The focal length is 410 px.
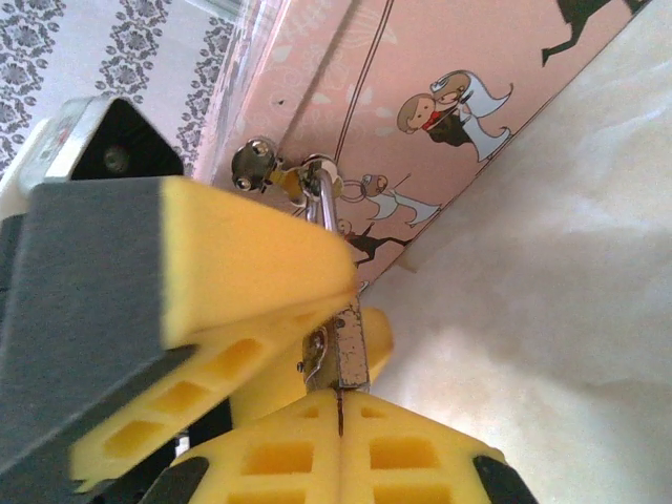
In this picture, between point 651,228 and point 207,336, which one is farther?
point 651,228

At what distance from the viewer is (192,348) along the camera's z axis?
0.062m

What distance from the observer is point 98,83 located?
0.646m

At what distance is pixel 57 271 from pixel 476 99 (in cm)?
11.8

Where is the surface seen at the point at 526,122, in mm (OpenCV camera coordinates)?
(62, -44, 135)

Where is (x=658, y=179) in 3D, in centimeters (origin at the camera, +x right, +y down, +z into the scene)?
(7.5, -1.8, 9.4)

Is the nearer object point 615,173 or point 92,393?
point 92,393

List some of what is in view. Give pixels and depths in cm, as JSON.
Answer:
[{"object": "key", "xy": [344, 352], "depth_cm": 9.5}]

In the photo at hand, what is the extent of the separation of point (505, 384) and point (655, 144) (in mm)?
72

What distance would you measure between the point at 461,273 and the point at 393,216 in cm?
3.6

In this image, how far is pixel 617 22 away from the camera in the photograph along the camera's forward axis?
11.1cm

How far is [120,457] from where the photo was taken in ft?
0.244

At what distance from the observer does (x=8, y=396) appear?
0.202ft

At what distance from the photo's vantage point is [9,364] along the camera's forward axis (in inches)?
2.52

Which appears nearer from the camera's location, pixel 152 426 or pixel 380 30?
pixel 152 426

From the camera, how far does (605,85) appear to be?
0.370 feet

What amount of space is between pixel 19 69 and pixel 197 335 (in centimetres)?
75.8

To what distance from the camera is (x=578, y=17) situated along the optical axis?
0.110 meters
